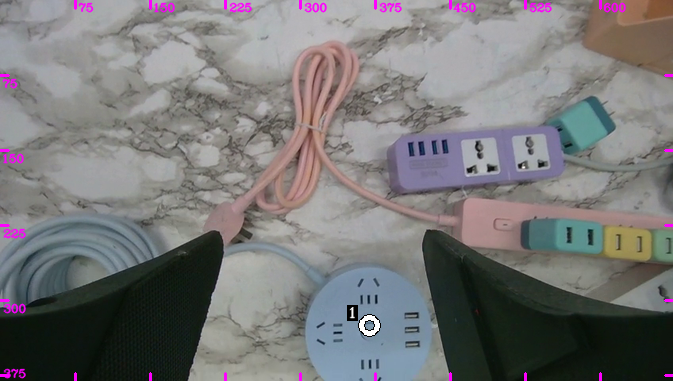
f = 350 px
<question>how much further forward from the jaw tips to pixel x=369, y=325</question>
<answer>1.8 centimetres</answer>
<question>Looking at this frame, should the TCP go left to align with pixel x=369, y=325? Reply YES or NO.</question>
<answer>NO</answer>
